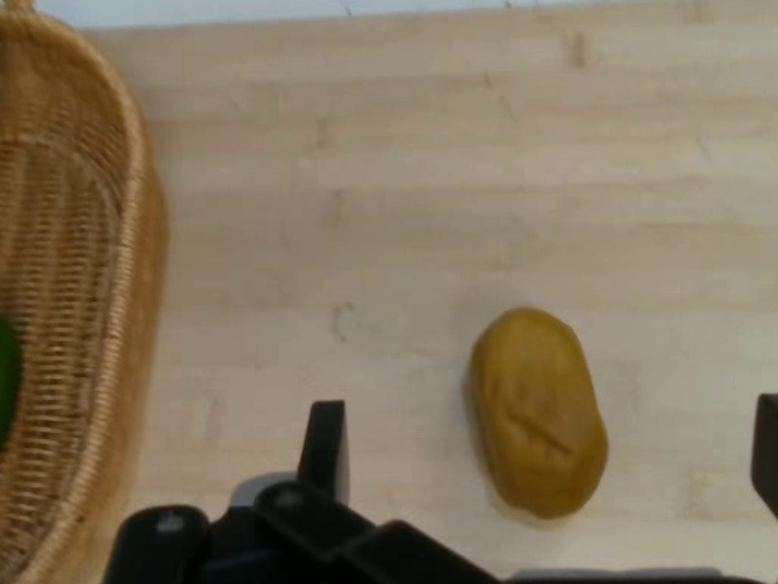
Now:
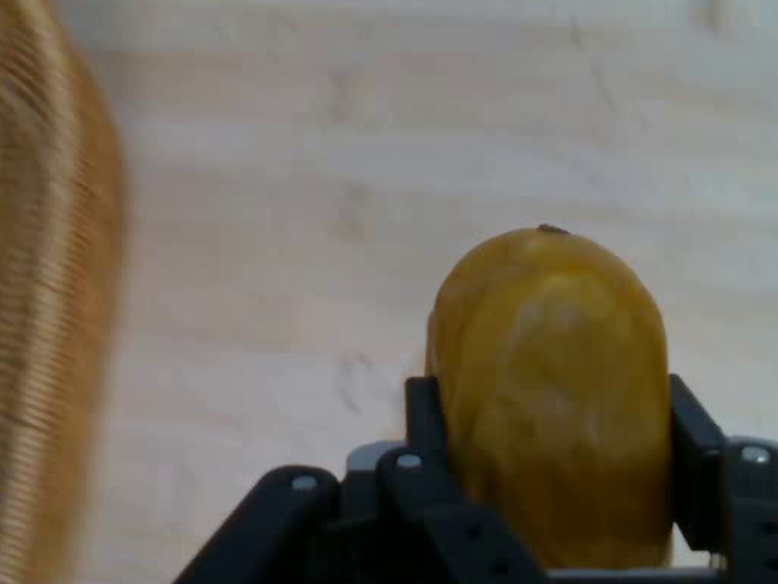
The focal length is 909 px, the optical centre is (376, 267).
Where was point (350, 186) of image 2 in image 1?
[332, 193]
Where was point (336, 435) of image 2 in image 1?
[332, 359]
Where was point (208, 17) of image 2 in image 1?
[223, 92]
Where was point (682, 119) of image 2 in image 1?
[565, 126]
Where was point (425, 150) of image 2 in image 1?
[386, 163]
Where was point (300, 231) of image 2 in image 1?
[297, 227]
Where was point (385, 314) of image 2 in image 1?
[363, 276]
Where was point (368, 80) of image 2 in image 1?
[341, 122]
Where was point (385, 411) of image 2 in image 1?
[369, 339]
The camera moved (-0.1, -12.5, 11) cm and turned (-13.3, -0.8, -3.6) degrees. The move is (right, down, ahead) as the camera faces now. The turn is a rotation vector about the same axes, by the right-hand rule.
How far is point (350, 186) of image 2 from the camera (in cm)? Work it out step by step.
In image 1: (332, 193)
Lens distortion: small
Without the rotation = (332, 193) rotated by (13.3, 0.8, 3.6) degrees = (355, -30)
Shift in y = -30 - 186 = -216 px
Pixels from centre = -30 - 267 = -297 px
Depth = (focal length * move down - pixels from centre * move ahead) / shift = (909 * (-12.5) - (-297) * 11) / (-216) = (-11362.5 - (-3267)) / (-216) = -8095.5 / (-216) = 37.5 cm
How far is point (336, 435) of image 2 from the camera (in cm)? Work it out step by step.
In image 1: (332, 359)
Lens distortion: small
Without the rotation = (332, 359) rotated by (13.3, 0.8, 3.6) degrees = (346, 145)
Shift in y = 145 - 435 = -290 px
Pixels from centre = 145 - 267 = -122 px
Depth = (focal length * move down - pixels from centre * move ahead) / shift = (909 * (-12.5) - (-122) * 11) / (-290) = (-11362.5 - (-1342)) / (-290) = -10020.5 / (-290) = 34.6 cm
